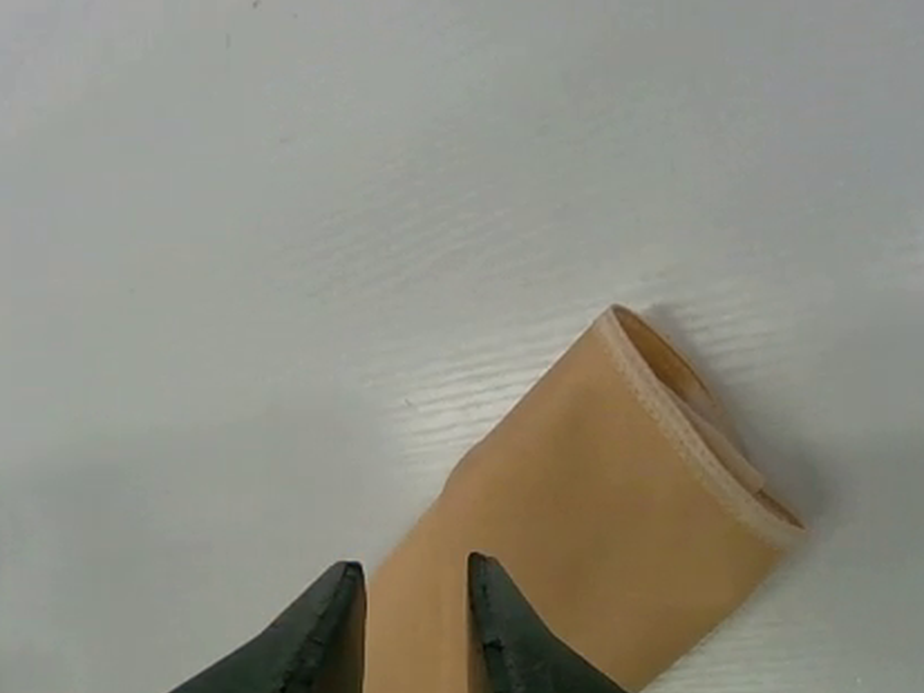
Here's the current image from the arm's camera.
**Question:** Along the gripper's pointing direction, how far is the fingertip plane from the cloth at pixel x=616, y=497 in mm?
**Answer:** approximately 69 millimeters

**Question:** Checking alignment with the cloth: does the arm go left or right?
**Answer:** right

